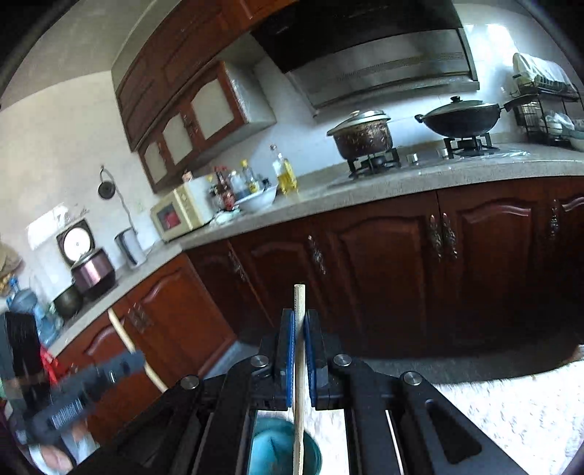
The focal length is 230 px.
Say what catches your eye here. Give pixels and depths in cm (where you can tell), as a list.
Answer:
- pale stone counter [456, 166]: 43.2 cm
- steel range hood [383, 69]

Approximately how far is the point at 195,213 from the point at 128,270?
53.7 cm

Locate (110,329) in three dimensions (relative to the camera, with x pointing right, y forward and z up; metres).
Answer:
(-0.851, 0.742, -0.322)

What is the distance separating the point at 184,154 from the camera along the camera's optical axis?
1.155 m

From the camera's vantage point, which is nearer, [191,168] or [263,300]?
[263,300]

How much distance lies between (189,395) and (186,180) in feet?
4.652

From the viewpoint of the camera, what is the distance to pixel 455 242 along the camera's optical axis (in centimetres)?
53.6

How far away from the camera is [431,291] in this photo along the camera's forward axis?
0.650 meters

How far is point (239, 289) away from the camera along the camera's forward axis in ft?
3.571

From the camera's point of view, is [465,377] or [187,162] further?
[187,162]

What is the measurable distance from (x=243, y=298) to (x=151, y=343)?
55.5 centimetres

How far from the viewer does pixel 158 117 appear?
3.391 ft

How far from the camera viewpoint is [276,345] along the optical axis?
0.095 metres

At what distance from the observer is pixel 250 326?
1.238 m

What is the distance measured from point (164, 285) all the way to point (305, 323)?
114.2 cm

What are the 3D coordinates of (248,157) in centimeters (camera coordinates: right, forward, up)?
(-29.0, 130.9, 64.9)

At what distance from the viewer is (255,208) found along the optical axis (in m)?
0.866

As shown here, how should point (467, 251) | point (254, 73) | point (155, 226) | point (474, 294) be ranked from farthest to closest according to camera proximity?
point (155, 226)
point (254, 73)
point (474, 294)
point (467, 251)
